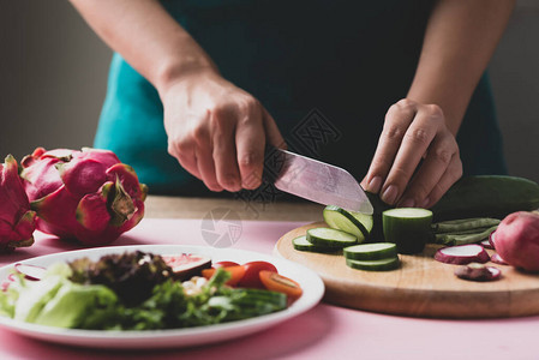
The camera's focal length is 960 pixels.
How far from the camera would you say the kitchen knife is in centimetres? A rough figure will do.
85 cm.
How far is the dragon fruit near 83,193 from where the picture was taken in centimetres? A rough figure will do.
It's 83 cm away.
Tell me the distance from the camera to the cucumber slice near 371,251. Give it in centimetres. A rough figure will do.
75 cm, roughly.
How far does the camera sit from the sliced tomato near 232,270 in centimetres? A rough figure will do.
The camera is 70 cm from the sliced tomato near 232,270.
Tell me the distance from the camera to pixel 503,205. Give it in centimetres. A rough figure will do.
Its depth is about 93 cm.
